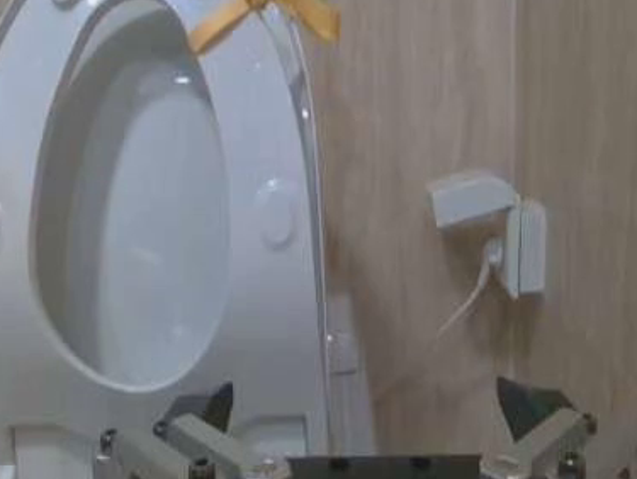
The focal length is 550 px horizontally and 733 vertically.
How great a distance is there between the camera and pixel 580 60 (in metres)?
0.62

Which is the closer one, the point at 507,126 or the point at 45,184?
the point at 45,184

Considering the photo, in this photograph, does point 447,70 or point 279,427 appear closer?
point 279,427

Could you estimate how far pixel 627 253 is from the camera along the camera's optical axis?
52.7 centimetres

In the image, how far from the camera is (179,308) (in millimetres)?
624

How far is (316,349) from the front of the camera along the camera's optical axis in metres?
0.53

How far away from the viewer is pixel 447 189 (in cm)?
78.0

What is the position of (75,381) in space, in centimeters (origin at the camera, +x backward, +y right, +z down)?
(-56.9, -24.9, 10.8)

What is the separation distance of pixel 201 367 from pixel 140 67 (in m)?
0.26

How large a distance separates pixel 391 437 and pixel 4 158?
661mm

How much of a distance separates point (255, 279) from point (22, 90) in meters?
0.27

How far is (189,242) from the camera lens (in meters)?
0.62

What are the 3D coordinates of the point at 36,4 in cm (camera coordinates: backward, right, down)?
(-56.6, -28.9, -18.1)

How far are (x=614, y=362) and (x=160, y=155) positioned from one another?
520mm

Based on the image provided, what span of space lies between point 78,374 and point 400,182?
527 millimetres

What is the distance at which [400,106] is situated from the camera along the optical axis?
2.879 ft

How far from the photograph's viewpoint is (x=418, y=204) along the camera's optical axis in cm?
89.5

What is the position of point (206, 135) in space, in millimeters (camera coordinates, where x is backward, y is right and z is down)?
(-620, -128, -89)

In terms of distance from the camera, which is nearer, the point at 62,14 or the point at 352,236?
the point at 62,14

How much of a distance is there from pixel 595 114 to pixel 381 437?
53.9 centimetres

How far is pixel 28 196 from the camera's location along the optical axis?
55.2 centimetres
